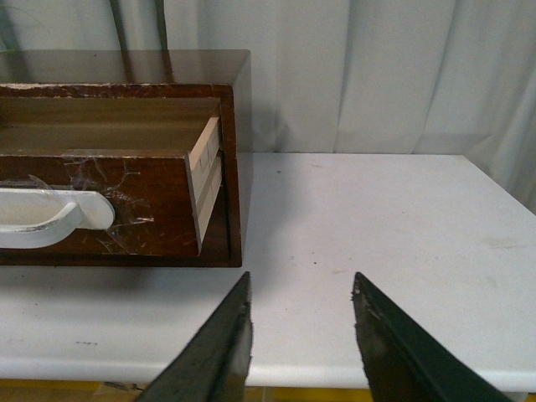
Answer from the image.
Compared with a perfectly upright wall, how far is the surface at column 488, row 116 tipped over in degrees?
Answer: 7
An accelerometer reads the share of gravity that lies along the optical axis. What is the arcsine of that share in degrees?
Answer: 32
